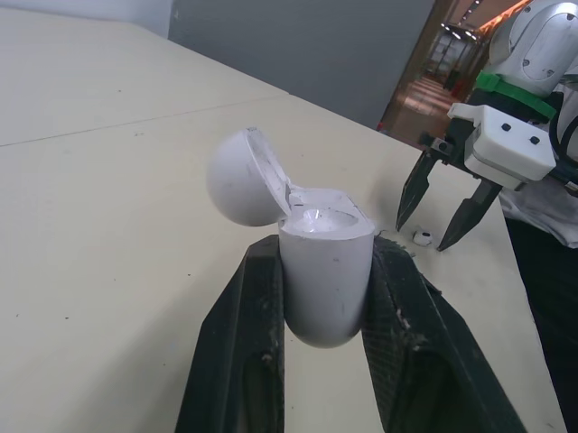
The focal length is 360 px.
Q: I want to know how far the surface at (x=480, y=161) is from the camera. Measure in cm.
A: About 21.7 cm
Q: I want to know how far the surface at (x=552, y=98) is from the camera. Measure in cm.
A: About 24.4 cm
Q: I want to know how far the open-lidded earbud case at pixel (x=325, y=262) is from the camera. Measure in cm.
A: About 7.1 cm
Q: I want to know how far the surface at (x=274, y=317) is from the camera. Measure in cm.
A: About 6.2 cm
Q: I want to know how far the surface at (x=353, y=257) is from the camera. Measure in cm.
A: About 7.1 cm
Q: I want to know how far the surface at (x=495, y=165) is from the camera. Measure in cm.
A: About 21.1 cm
